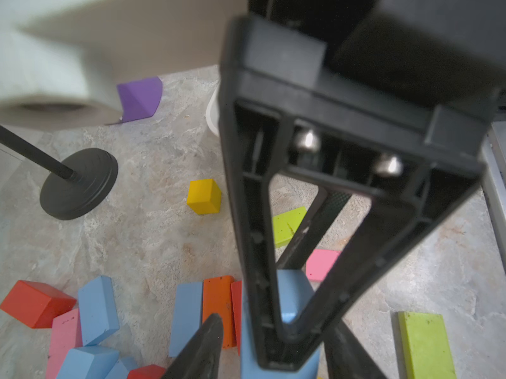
> What is the Euclidean distance from the gripper fingertips to the pink block located at (x=67, y=340)?
a: 10 inches
b: 16 inches
a
> How far must the jaws travel forward to reach the level of the blue brick located at (x=96, y=296)?
a: 1 inch
b: 6 inches
c: 4 inches
d: 2 inches
c
> How far is it, along the gripper's heading, from the fingertips to the orange block located at (x=217, y=286)?
a: 3 inches
b: 5 inches
a
> Is the orange block located at (x=217, y=286) to your left, gripper-wise?
a: Yes
b: No
a
